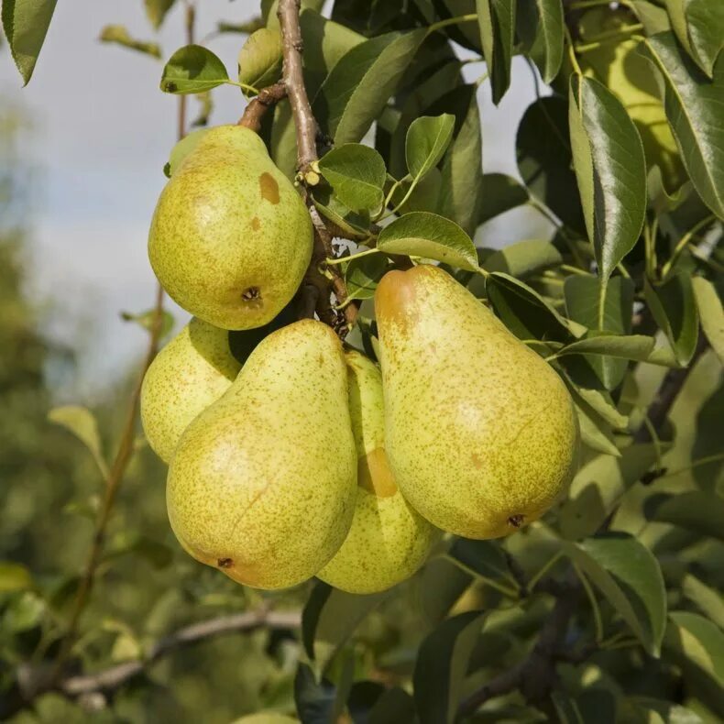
For the ripe pear near (468,410), the width is 6.4 cm.
For the pear cluster near (328,405), the width is 16.3 cm.
In this image, the depth of the pear cluster near (328,405) is roughly 56.4 cm.
In the comparison of the dark green leaf near (608,170) and the ripe pear near (468,410), the larger is the ripe pear.
A straight line from the ripe pear near (468,410) to the dark green leaf near (608,170) would be 13.5 cm long.
